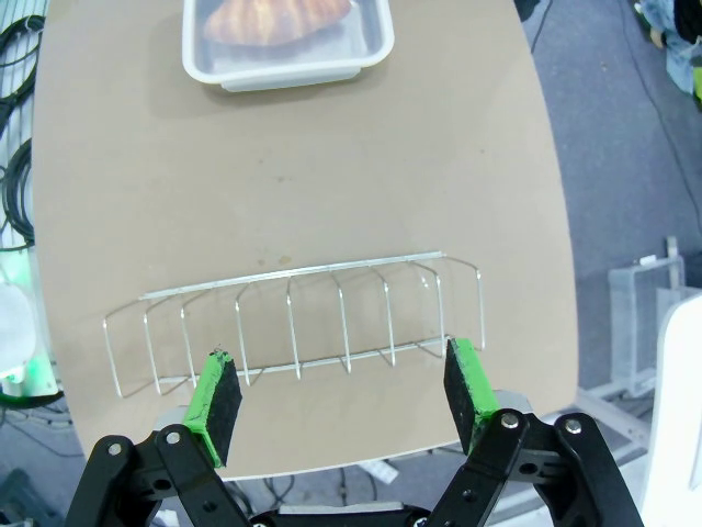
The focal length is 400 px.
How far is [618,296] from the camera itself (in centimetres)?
148.6

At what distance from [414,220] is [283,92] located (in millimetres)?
191

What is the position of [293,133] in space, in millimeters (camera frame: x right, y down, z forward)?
(-63, -138, 385)

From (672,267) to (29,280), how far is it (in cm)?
222.3

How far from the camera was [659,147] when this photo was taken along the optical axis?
147.6 centimetres

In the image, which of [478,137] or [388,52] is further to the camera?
[478,137]

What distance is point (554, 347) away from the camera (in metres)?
0.409

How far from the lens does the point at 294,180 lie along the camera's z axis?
38.5 centimetres

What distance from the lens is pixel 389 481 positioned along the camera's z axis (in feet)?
4.712

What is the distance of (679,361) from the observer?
1.539ft

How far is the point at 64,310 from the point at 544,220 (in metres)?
0.552

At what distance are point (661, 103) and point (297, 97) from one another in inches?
81.04

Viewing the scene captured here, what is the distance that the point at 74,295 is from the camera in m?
0.366

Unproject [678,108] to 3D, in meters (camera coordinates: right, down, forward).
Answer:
(1.711, -0.856, 1.472)

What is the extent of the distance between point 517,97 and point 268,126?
281 mm

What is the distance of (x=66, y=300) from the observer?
36.5 cm

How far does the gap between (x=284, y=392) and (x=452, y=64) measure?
39.8cm

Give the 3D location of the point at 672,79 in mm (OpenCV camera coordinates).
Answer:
(1716, -1028, 1465)

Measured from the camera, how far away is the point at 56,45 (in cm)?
35.8

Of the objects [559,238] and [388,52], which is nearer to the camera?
[388,52]
